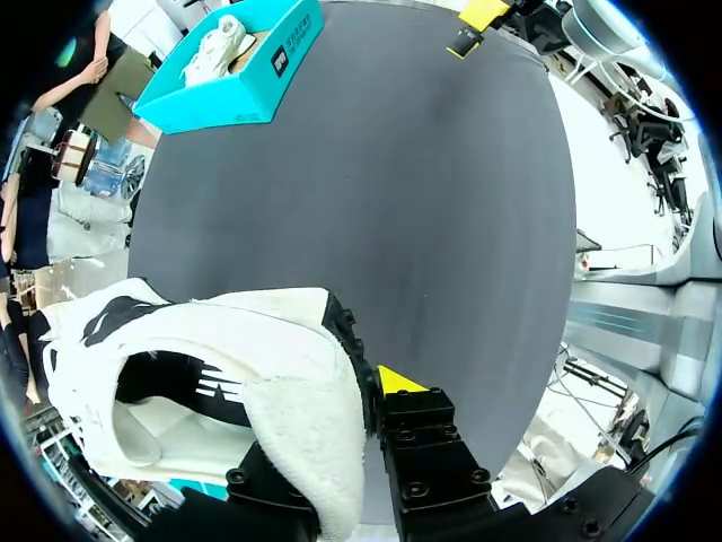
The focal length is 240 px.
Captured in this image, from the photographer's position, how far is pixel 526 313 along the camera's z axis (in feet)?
1.17

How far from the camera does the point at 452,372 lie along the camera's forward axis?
36.2 centimetres

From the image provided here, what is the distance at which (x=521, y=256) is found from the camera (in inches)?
13.96

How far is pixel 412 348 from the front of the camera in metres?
0.36

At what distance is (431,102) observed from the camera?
1.142 ft

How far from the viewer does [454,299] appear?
1.174ft

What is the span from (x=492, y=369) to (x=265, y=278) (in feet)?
1.39

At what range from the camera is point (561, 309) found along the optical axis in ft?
1.17

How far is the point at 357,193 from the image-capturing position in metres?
0.35

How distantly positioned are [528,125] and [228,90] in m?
0.59

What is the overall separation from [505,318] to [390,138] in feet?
1.21

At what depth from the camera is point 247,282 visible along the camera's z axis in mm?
358

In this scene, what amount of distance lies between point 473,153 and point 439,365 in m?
0.38

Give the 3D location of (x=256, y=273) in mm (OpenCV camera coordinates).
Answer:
(-164, -5, 357)

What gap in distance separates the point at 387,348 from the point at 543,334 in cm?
32.0

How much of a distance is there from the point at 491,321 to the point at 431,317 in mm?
113

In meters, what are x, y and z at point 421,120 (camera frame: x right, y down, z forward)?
(0.111, -0.279, 0.349)

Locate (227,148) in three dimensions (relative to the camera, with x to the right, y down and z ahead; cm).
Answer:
(-24.8, -24.1, 35.1)
